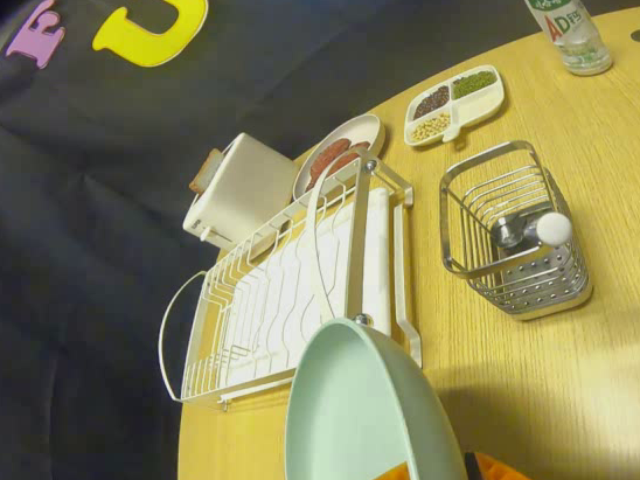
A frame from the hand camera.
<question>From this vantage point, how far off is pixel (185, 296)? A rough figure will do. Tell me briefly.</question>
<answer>I'd say 1152 millimetres.</answer>
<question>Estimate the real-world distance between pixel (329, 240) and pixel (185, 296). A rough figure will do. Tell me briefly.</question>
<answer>I'd say 806 millimetres.</answer>
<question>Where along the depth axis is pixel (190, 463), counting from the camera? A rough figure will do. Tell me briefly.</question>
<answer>Around 596 millimetres.</answer>
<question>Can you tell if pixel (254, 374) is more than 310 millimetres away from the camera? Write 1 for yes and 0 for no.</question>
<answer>1</answer>
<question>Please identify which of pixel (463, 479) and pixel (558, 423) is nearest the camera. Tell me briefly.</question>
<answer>Pixel (463, 479) is in front.</answer>
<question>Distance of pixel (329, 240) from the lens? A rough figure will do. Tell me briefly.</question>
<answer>Depth: 505 millimetres.</answer>
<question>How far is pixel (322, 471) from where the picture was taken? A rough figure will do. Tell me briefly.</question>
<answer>The camera is 215 millimetres from pixel (322, 471).</answer>
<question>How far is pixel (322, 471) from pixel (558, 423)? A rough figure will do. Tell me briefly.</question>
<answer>163 millimetres or so.</answer>
